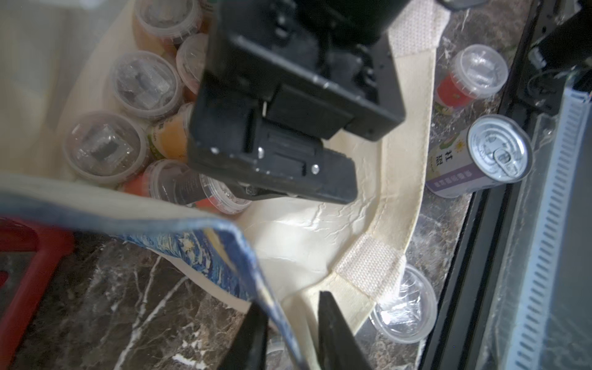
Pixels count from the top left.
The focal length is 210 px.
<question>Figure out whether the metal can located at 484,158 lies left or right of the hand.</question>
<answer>right</answer>
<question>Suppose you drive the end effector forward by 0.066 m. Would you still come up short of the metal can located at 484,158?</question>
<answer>Yes.</answer>
